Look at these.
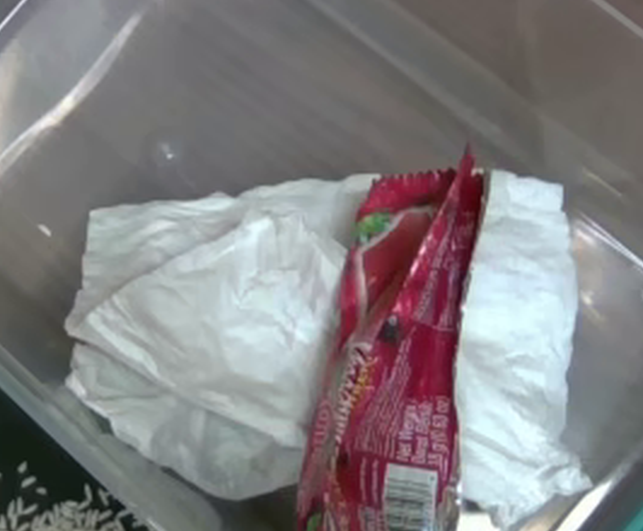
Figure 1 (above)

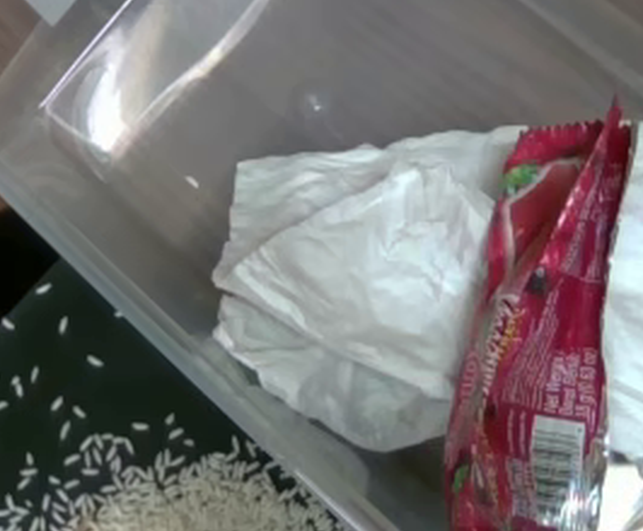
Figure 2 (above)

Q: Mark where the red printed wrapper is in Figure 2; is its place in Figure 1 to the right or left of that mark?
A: Left.
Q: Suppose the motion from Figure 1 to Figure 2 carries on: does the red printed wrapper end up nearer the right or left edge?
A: Right.
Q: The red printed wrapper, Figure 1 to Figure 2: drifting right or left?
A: Right.
